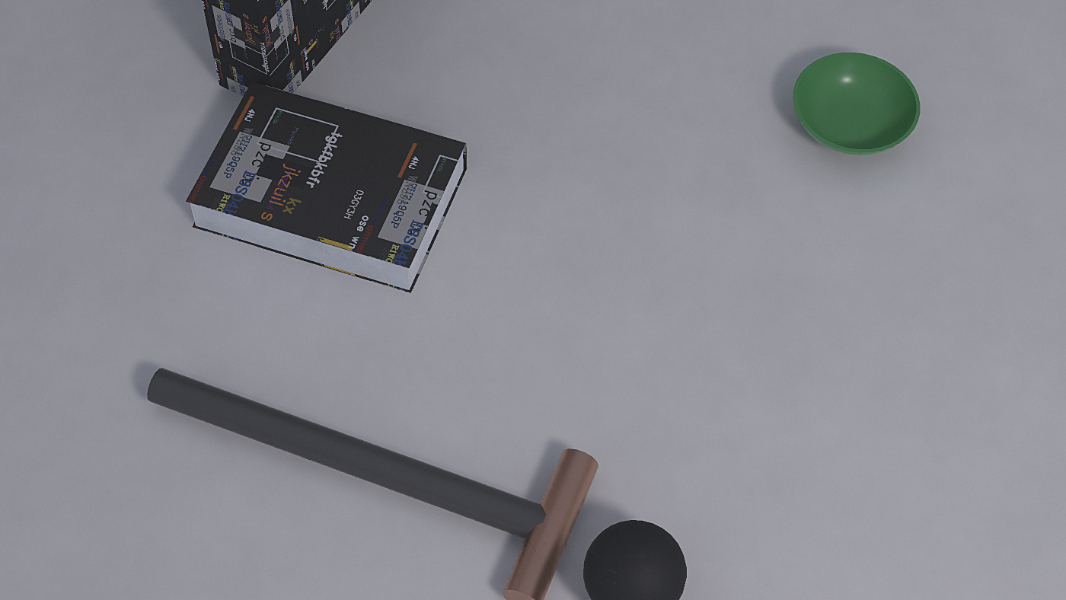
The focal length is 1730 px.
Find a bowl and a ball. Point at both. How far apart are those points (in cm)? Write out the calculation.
Bowl: at (856, 103), depth ≈ 136.4 cm
Ball: at (634, 563), depth ≈ 108.6 cm
Gap across the image ≈ 37.2 cm
Depth gap = 136.4 - 108.6 = 27.8 cm
Straight-line distance = √(gap across the image² + depth gap²) = √(37.2² + 27.8²) = 46.4 cm
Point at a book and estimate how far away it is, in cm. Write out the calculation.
Pixel: (329, 186)
Edges: (214, 150), (443, 219)
Size in the image = √((443 - 214)² + (219 - 150)²) = 239 px
True size ≈ 17.8 cm
Distance = focal length × true size / size in the image = 1730 × 17.8 / 239 = 128.8 cm
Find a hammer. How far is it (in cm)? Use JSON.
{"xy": [405, 474], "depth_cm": 116.1}
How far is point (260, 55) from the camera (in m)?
1.297
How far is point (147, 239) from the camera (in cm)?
128.7
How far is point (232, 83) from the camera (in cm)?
135.2
